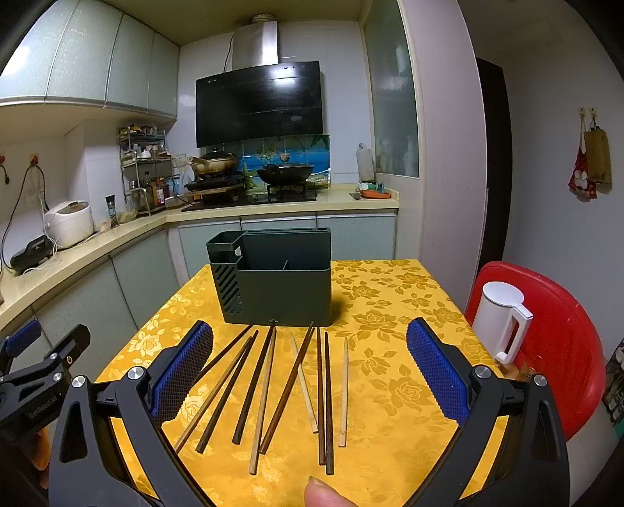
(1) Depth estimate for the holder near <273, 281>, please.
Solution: 39.6cm
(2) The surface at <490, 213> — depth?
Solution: 156.0cm
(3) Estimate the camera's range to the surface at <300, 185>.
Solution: 133.5cm
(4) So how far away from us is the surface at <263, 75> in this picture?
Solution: 120.2cm
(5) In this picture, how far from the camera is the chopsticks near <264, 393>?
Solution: 28.1cm
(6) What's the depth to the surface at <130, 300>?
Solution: 82.2cm
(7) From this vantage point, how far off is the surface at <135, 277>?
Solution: 87.0cm
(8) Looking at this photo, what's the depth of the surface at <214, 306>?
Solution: 50.0cm
